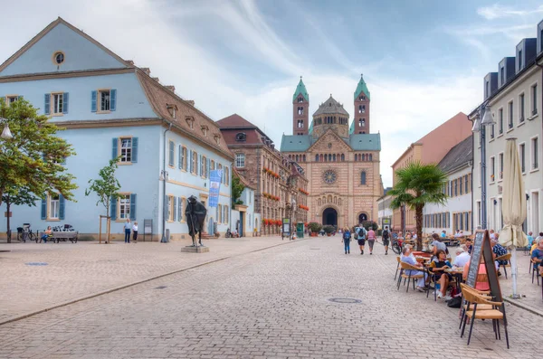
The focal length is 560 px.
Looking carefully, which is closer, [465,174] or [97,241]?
[97,241]

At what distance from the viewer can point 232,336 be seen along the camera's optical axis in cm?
759

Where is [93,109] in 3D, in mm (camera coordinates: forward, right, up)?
(36406, -11623, 4555)

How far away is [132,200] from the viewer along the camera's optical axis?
35.3 m

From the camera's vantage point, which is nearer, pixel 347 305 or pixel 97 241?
pixel 347 305

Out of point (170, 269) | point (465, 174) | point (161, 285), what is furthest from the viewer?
point (465, 174)

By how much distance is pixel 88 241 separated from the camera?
34.4 meters

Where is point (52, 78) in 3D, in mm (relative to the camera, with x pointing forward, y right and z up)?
(36938, -14554, 6722)

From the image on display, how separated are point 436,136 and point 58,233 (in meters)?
43.6

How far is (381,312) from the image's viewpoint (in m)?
9.98

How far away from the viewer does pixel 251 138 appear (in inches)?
2493

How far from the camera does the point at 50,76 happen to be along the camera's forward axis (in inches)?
1453

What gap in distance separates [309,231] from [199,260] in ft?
187

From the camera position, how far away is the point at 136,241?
33875mm

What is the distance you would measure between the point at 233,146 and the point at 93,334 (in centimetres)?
5620

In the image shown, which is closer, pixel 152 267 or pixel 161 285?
pixel 161 285

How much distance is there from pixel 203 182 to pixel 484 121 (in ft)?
101

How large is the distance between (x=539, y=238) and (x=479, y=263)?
15291 millimetres

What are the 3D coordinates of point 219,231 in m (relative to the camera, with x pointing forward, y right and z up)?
(49.03, -4.58, -4.62)

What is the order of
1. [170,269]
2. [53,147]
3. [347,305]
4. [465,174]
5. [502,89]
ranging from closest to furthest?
[347,305] → [170,269] → [53,147] → [502,89] → [465,174]

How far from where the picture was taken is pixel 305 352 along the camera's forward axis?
22.2ft

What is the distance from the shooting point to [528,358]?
6.81 m

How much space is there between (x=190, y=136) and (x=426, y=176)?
801 inches
